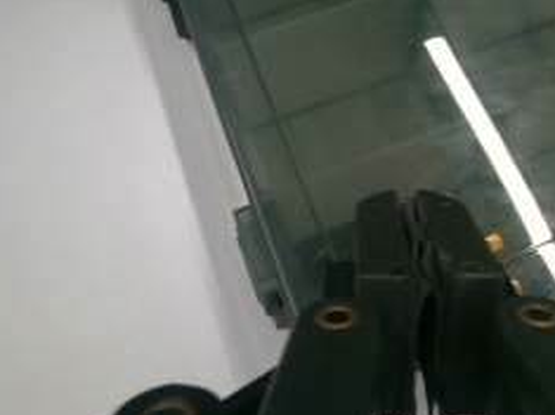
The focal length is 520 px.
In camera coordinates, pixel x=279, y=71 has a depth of 16.2 cm.
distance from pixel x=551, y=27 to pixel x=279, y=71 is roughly 10.3 cm
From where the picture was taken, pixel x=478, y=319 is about 7.4 cm away.
